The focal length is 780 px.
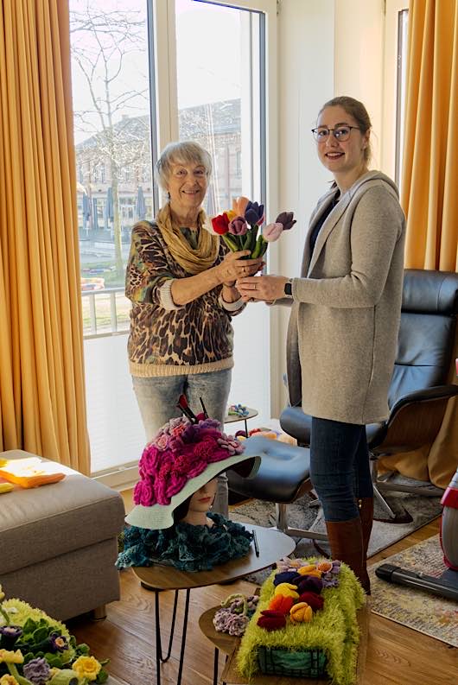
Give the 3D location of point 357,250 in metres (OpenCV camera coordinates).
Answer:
(0.34, -0.25, 2.07)

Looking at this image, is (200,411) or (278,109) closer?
(200,411)

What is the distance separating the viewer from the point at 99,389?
360cm

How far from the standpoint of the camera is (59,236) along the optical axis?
3100 mm

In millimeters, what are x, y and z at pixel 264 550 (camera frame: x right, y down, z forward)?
(87, 508, 1901)

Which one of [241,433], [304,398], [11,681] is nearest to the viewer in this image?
[11,681]

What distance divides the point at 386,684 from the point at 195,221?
1.48m

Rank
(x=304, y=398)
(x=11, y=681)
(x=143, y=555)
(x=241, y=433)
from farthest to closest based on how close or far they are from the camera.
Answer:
(x=241, y=433) > (x=304, y=398) > (x=143, y=555) > (x=11, y=681)

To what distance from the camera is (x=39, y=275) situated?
119 inches

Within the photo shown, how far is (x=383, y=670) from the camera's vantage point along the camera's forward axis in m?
2.21

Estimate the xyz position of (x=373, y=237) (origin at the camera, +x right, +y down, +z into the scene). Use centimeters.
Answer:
(38, -27, 205)

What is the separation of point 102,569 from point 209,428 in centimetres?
79

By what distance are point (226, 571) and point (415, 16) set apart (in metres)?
2.93

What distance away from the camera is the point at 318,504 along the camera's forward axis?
11.2ft

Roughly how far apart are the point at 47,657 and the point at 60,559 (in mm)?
925

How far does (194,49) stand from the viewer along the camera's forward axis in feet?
12.5

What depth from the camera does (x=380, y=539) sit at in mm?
3094

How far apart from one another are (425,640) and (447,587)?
0.30 meters

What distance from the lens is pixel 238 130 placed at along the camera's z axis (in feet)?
13.7

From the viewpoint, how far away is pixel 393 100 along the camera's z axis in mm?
4195

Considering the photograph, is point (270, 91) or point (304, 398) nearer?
point (304, 398)

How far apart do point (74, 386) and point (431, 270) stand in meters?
1.72

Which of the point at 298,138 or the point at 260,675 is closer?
the point at 260,675
